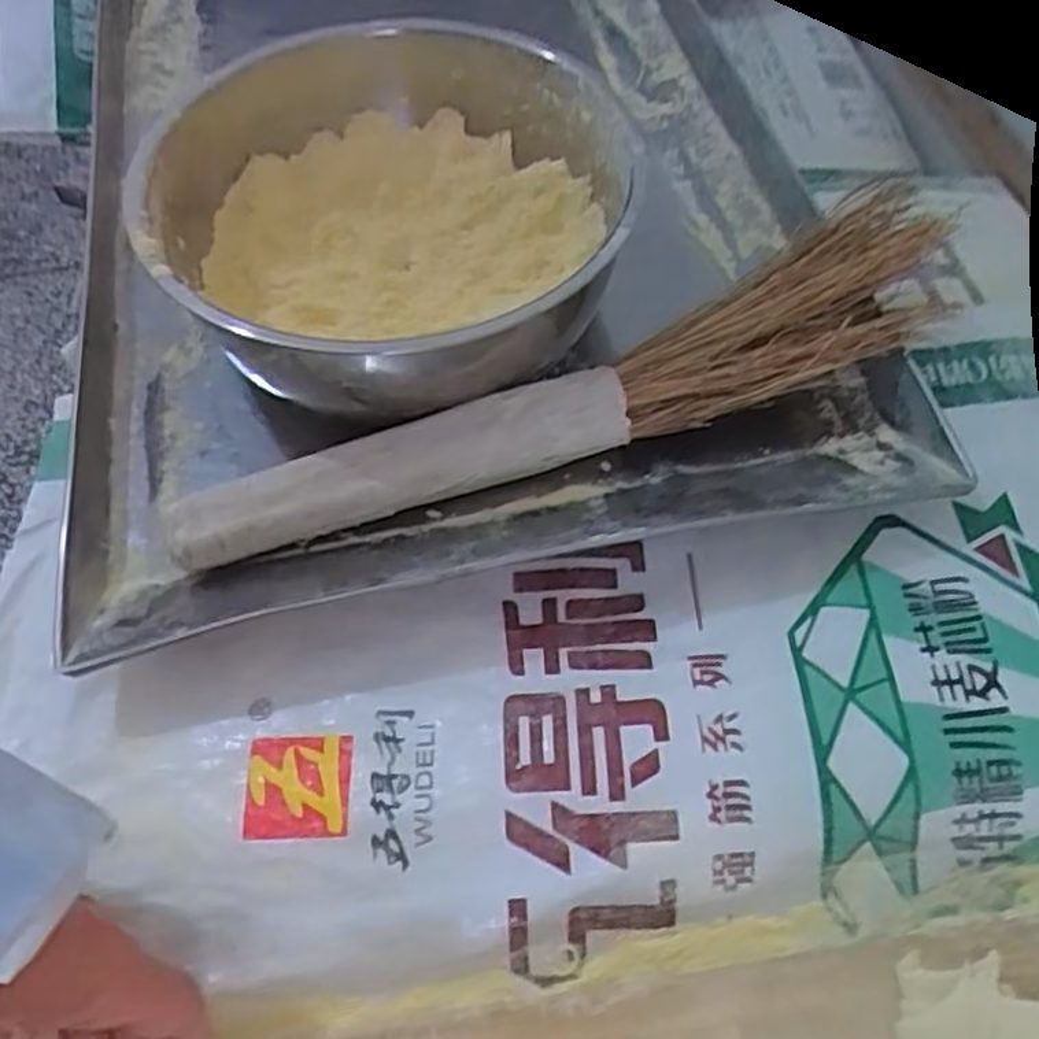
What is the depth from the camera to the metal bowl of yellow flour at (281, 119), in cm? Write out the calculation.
Opposite edges: (121, 211), (637, 211)
Actual span across the view ≈ 27.7 cm
Apparent span = 637 − 121 = 516 px
Focal length ≈ 890 px
Distance from the camera = focal length × actual span ÷ apparent span = 890 × 27.7 ÷ 516 = 47.8 cm
